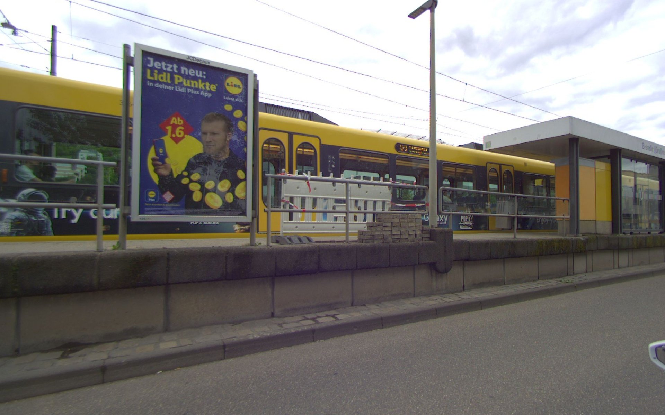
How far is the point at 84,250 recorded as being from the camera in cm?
330

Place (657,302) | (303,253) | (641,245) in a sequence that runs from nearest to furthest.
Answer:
(303,253), (657,302), (641,245)

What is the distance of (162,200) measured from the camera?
3.79 metres

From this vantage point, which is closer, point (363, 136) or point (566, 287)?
point (566, 287)

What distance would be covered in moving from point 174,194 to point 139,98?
106 cm

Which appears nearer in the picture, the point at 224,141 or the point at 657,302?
the point at 224,141

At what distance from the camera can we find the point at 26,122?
22.0 feet

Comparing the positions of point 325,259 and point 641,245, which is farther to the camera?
point 641,245

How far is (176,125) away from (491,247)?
566 cm

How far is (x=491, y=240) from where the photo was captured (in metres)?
6.48

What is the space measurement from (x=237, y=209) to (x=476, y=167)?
8.35 metres

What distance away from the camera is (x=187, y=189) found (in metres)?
3.89

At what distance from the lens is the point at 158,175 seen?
12.3 feet

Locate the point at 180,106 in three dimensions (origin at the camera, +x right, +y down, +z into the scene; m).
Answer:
(-1.76, -1.13, 3.88)

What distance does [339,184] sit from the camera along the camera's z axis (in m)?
5.82

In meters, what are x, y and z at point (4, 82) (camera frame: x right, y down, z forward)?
(-4.78, -1.78, 4.94)

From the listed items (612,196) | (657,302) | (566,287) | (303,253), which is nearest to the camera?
(303,253)

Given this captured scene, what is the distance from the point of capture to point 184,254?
145 inches

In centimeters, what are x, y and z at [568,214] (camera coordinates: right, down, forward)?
(575, 10, 840)

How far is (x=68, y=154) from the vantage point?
337cm

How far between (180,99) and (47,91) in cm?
292

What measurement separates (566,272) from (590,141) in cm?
378

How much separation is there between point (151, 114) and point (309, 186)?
8.05 feet
